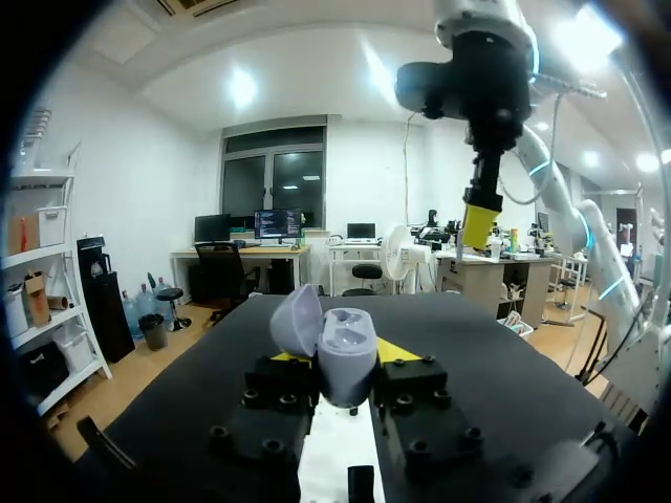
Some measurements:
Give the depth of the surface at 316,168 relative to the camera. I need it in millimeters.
2853
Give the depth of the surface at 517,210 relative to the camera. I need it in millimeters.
2421
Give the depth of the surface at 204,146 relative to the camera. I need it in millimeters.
2522
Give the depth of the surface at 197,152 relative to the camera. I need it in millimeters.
2388
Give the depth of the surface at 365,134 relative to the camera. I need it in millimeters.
2661
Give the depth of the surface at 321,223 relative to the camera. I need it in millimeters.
2961
